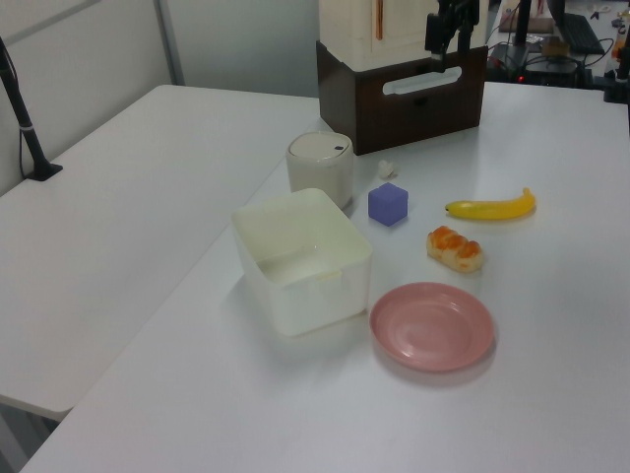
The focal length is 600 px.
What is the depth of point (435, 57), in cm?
102.9
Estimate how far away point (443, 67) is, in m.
1.036
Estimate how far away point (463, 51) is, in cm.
110.0
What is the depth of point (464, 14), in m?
1.020
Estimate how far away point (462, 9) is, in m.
1.018
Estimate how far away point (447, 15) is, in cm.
98.9
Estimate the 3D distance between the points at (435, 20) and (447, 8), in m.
0.032
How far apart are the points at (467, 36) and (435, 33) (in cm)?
12.4
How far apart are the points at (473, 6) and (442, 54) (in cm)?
11.7
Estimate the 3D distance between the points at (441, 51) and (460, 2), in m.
0.081
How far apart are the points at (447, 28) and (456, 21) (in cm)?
1.8
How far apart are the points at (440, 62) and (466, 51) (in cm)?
9.8
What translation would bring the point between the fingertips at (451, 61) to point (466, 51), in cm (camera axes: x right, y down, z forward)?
3.1, -2.4, 1.9
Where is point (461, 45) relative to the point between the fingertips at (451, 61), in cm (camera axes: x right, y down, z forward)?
2.2, -3.4, 1.9
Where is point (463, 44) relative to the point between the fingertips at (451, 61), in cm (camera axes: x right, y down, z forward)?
2.5, -3.5, 1.5
